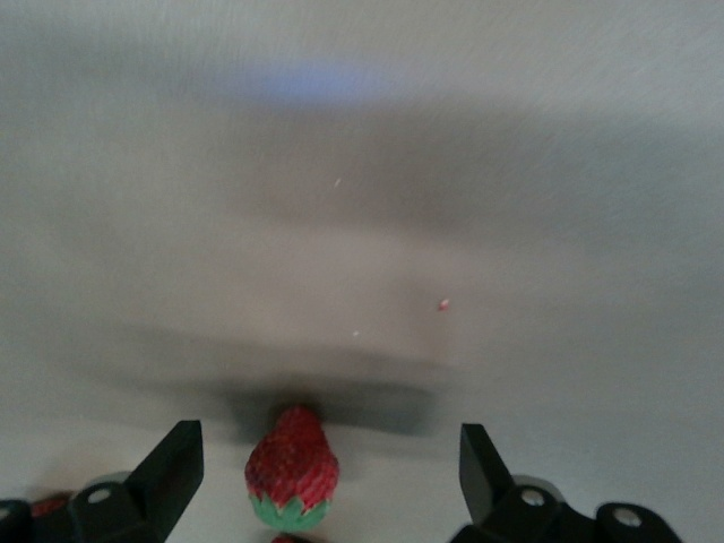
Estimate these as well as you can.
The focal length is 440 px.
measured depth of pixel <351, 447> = 17 cm
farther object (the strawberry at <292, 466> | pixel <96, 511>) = the strawberry at <292, 466>
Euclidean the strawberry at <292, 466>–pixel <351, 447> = 3 cm
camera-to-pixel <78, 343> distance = 15 cm
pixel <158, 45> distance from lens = 11 cm
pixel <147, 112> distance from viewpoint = 12 cm
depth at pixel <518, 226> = 13 cm
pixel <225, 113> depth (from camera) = 12 cm
